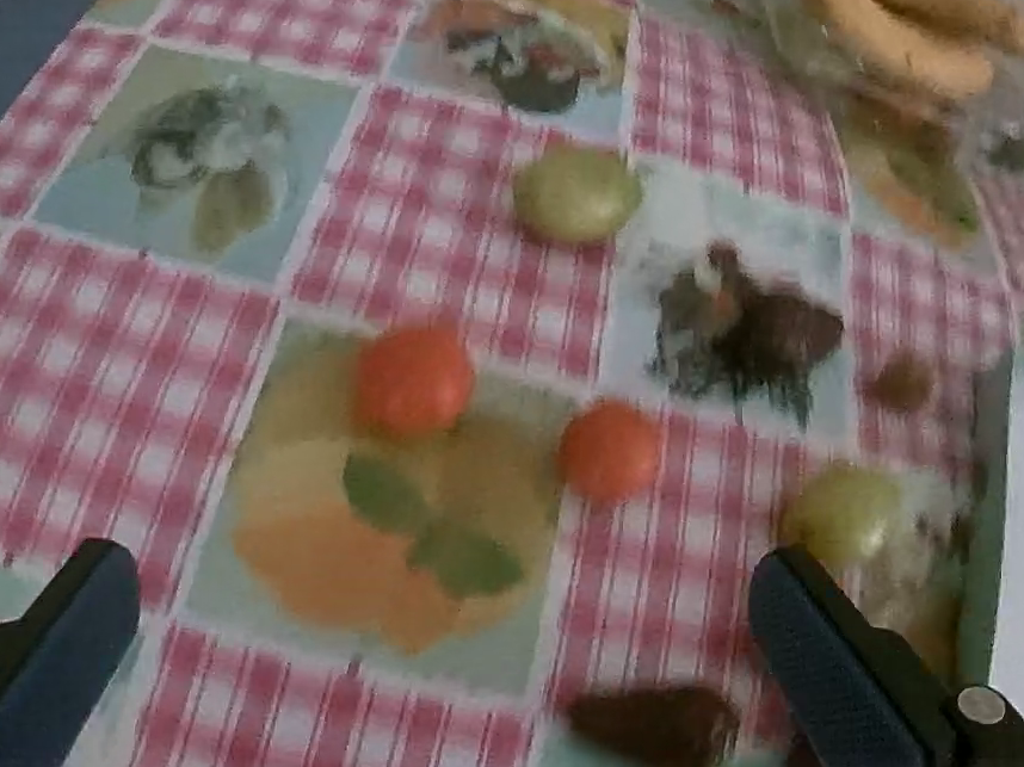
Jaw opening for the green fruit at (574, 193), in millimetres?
Around 52 mm
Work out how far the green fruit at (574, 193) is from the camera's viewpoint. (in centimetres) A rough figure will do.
Around 28 cm
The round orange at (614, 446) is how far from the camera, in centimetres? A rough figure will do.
Around 24 cm
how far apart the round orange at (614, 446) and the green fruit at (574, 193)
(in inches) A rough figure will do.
Around 4 in
